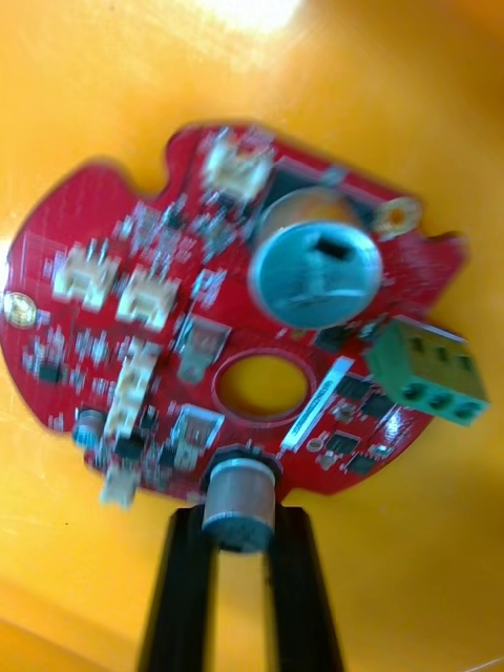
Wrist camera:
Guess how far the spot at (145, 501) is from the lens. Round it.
12 centimeters

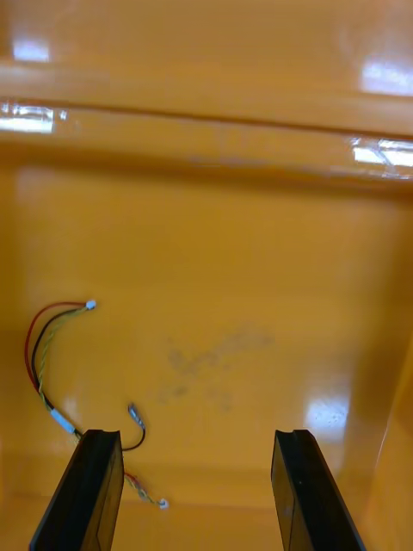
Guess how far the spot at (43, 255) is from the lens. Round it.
22 centimeters

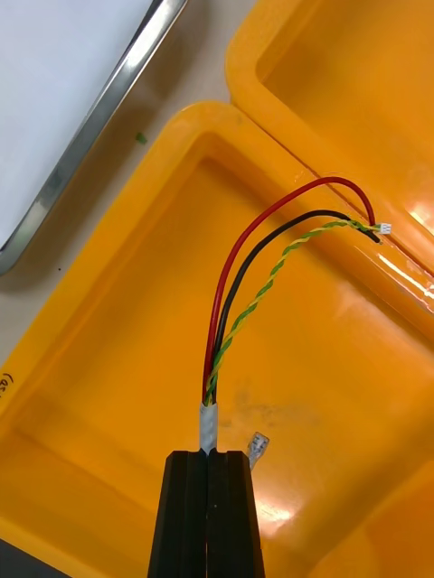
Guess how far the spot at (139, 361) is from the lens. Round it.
28 centimeters

